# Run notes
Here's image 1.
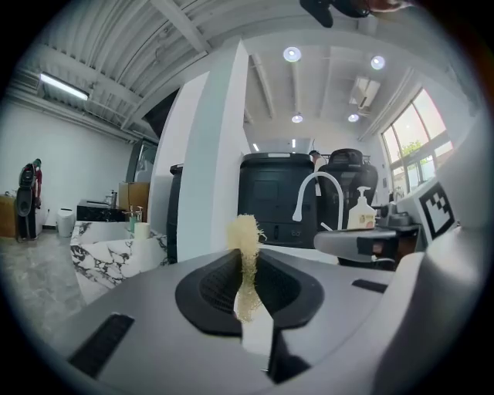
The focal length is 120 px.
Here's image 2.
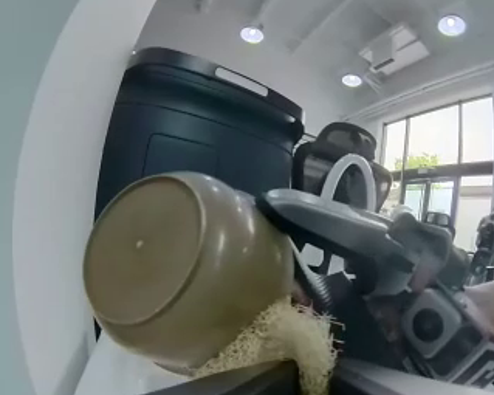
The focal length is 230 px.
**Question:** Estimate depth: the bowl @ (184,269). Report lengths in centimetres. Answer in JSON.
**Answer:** {"value_cm": 8}

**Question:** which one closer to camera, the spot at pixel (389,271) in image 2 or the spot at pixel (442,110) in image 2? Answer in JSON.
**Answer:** {"value": "spot at pixel (389,271) in image 2"}

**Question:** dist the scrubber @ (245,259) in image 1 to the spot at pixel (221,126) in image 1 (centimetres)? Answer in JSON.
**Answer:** {"value_cm": 55}

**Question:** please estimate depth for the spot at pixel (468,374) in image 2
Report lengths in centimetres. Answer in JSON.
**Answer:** {"value_cm": 6}

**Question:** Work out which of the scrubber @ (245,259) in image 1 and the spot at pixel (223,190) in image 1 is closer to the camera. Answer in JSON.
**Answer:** {"value": "scrubber @ (245,259) in image 1"}

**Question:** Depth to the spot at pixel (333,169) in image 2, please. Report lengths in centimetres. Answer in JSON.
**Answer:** {"value_cm": 31}

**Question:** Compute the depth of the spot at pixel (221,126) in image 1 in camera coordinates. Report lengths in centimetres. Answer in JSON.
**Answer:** {"value_cm": 49}

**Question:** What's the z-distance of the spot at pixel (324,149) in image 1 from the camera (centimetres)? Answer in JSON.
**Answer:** {"value_cm": 463}

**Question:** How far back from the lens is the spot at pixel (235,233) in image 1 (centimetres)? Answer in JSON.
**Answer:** {"value_cm": 10}

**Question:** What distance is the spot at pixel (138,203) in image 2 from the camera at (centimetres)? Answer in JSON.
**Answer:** {"value_cm": 11}

